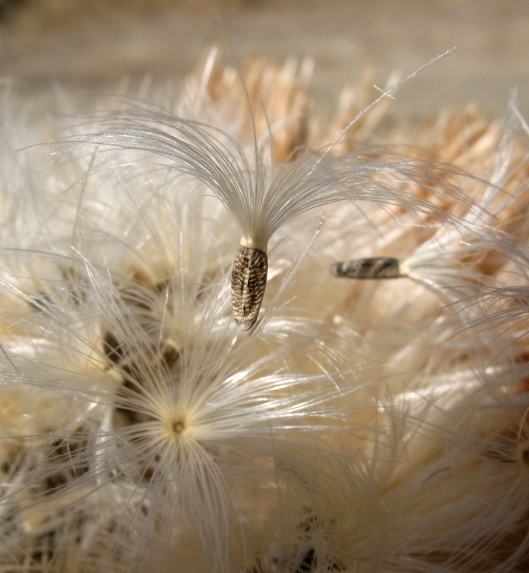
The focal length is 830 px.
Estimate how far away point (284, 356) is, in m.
0.052
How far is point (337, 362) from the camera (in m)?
0.051
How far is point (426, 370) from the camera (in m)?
0.055
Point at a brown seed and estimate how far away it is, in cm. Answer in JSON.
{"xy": [248, 285], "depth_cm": 4.5}
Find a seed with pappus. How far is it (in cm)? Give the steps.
Location: (272, 182)
Endpoints: (71, 141), (470, 204)
Span in pixels = √((470 − 71)² + (204 − 141)²) = 404 px
Physical span ≈ 2.3 cm
Distance from the camera = focal length × physical span / span in pixels = 830 × 2.3 / 404 = 4.7 cm
